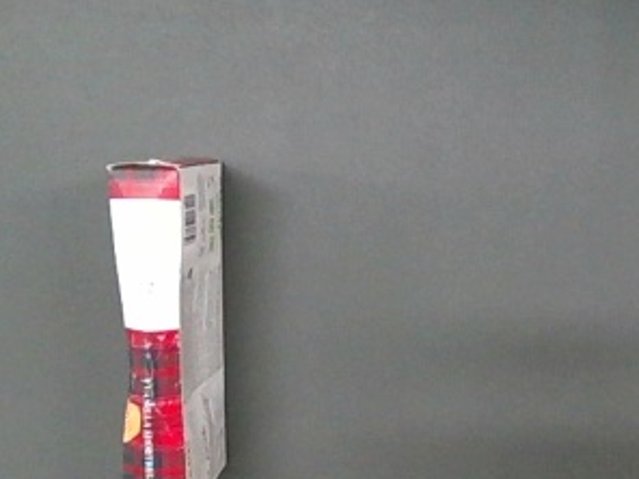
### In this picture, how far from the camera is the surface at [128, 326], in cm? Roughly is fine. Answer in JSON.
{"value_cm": 46}

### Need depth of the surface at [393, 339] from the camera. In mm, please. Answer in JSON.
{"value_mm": 544}

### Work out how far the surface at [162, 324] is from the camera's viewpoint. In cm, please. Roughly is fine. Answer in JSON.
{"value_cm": 46}

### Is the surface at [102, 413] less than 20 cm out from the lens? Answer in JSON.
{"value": false}

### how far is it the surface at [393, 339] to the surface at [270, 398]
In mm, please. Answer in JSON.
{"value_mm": 91}

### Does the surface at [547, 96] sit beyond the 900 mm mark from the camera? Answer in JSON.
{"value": false}

